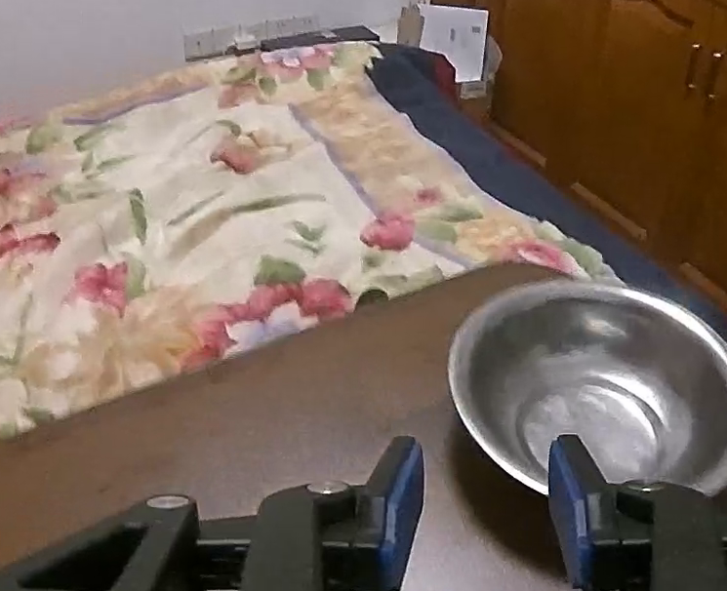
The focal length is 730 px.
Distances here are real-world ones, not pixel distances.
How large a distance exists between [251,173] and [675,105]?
2.841ft

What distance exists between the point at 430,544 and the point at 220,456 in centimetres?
9.8

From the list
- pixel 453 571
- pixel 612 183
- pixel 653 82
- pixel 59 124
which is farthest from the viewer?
pixel 612 183

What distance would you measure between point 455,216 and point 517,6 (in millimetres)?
1039

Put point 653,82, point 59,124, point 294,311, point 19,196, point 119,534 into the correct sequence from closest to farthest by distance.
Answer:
point 119,534 → point 294,311 → point 19,196 → point 59,124 → point 653,82

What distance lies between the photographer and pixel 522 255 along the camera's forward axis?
87.2 cm

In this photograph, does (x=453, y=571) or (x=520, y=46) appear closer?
(x=453, y=571)

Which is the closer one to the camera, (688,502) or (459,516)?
(688,502)

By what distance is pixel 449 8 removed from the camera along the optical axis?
190.4 cm

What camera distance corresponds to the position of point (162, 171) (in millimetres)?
1049

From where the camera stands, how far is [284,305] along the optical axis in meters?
0.816

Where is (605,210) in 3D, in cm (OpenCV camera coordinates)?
(56.6, -20.3, 164.5)

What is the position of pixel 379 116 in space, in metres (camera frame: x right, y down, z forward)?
(0.021, -0.290, 1.164)

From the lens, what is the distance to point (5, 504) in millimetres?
283

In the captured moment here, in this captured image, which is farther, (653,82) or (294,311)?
(653,82)

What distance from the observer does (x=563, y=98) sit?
1.663 meters

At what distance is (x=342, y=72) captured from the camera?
50.18 inches

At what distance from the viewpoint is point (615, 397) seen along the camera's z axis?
318 mm

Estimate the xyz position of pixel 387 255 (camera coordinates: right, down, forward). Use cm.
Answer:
(2.9, -4.9, 88.3)

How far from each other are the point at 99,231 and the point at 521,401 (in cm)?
75.7

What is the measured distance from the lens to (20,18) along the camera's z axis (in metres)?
1.678

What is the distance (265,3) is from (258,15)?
41 millimetres

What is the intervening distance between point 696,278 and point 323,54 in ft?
2.928
